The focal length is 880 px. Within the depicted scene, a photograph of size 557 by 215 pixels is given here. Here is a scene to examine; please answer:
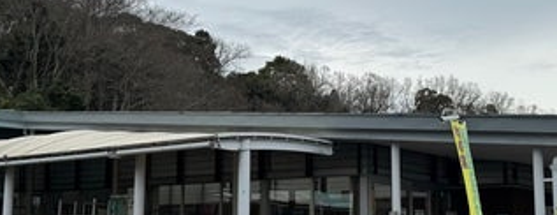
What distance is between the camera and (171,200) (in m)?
21.4

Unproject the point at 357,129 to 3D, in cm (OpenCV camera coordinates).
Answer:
(158, 44, 1769)

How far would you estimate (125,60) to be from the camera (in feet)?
142

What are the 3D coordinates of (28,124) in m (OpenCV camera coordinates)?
(-7.02, 0.47, 24.31)

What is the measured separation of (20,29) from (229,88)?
493 inches

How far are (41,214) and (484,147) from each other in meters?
11.5

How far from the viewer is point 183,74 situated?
4504cm

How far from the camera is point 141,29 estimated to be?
149 ft

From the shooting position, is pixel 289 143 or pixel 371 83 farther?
pixel 371 83

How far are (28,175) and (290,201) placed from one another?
313 inches

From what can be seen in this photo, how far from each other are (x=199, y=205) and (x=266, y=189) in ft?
6.31

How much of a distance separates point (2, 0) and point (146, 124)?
25.0 m

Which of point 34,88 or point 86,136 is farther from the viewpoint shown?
point 34,88

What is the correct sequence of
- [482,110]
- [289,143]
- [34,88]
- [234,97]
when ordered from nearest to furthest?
[289,143] < [34,88] < [234,97] < [482,110]

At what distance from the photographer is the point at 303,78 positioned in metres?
56.4

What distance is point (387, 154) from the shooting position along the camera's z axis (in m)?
18.9

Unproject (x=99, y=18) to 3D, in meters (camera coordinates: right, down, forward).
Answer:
(-9.12, -4.51, 44.25)

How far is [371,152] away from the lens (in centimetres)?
1846

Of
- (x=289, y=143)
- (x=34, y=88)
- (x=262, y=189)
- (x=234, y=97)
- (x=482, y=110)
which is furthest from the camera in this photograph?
(x=482, y=110)

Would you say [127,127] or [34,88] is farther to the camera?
[34,88]

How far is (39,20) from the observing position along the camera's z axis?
43.5 m

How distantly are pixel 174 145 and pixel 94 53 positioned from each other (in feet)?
93.6

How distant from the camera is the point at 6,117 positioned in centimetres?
2416
